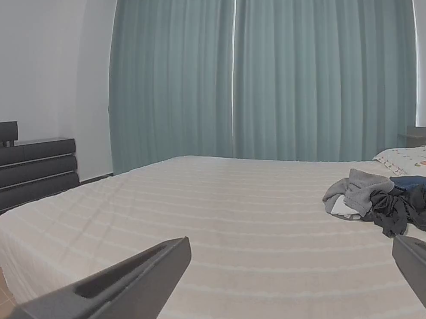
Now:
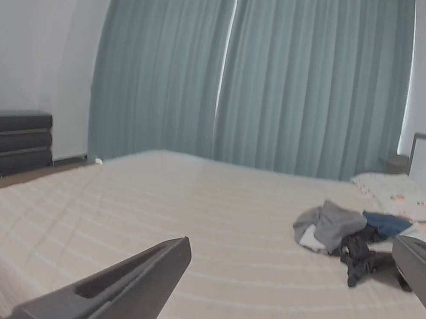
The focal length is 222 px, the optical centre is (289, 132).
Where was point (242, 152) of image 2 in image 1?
[263, 147]
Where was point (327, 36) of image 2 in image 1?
[328, 22]
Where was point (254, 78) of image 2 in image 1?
[264, 74]
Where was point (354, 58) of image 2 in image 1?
[358, 39]
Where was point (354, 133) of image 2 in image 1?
[370, 113]
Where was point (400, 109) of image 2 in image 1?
[411, 82]
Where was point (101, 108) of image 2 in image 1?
[121, 126]
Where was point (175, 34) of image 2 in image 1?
[182, 44]
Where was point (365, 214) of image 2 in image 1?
[392, 179]
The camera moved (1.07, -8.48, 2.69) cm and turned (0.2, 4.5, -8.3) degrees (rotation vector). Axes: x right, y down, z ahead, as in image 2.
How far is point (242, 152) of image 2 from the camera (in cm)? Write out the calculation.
In image 1: (263, 147)
Lens distortion: small
Corrected for the turn = (263, 147) rotated by (-0.2, -4.5, 8.3) degrees = (243, 143)
Disparity in y = 143 − 152 = -9 px, too small to triangulate
Depth ≈ 199.2 cm
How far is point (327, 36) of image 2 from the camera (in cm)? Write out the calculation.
In image 1: (328, 22)
Lens distortion: too large to triangulate
Depth ≈ 189.3 cm
